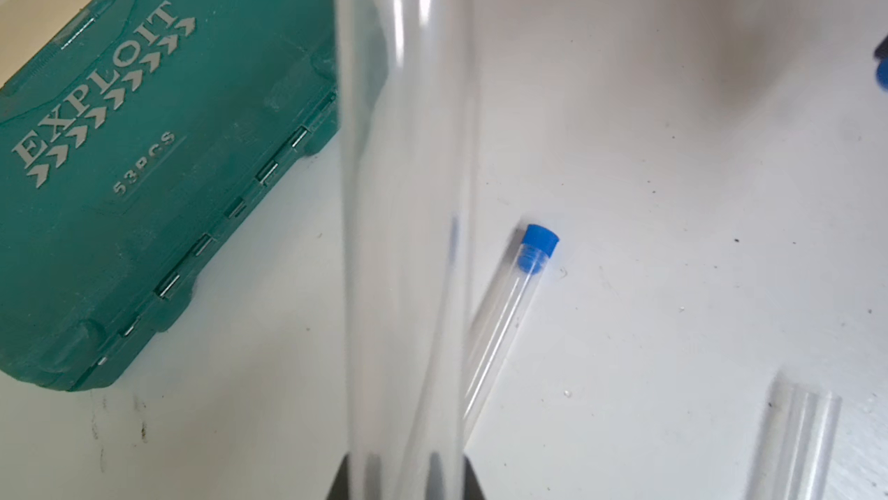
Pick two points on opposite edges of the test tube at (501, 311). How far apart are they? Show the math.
Physical size ≈ 8.4 cm
Opposite edges: (464, 396), (540, 225)
Size in pixels = √((540 − 464)² + (396 − 225)²) = 187 px
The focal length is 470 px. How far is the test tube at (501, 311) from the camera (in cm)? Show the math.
Distance = focal length × physical size ÷ size in pixels = 470 × 8.4 ÷ 187 = 21.1 cm
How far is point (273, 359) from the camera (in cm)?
24.1
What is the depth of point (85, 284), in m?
0.213
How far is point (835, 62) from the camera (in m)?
0.242
